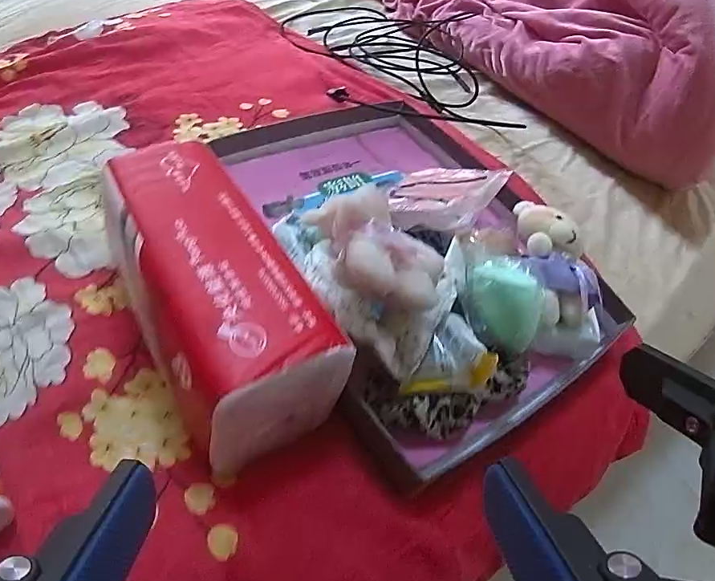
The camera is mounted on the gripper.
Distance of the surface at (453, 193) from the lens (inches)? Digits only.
13.9
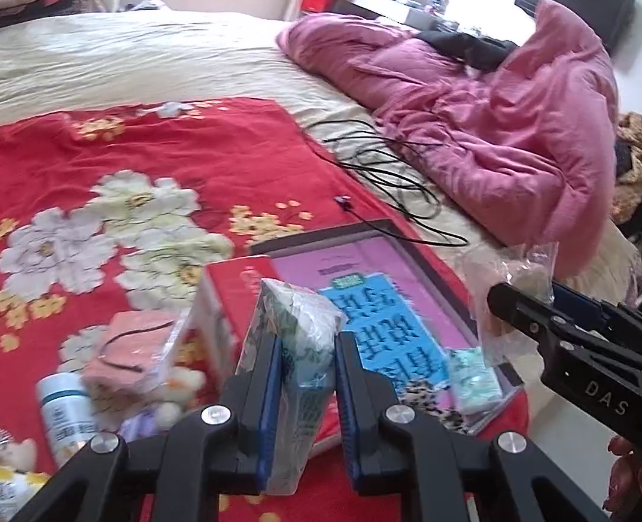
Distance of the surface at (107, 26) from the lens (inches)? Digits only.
40.6
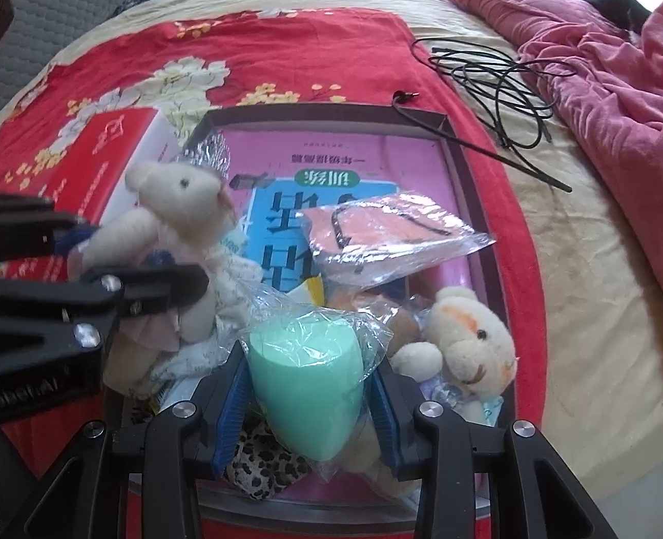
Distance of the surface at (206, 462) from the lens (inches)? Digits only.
2.4
